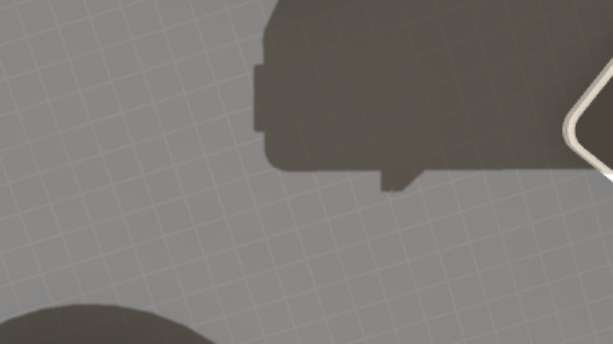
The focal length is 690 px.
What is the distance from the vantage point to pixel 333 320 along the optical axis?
27.0 cm

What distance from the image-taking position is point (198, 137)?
0.260 meters

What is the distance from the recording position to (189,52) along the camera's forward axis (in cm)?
25.6

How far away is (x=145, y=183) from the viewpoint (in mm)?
262

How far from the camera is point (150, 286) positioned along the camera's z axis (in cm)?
26.7

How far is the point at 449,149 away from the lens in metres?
0.262

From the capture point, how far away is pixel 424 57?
25.7cm

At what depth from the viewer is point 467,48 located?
257mm

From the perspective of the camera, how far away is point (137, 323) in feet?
0.884
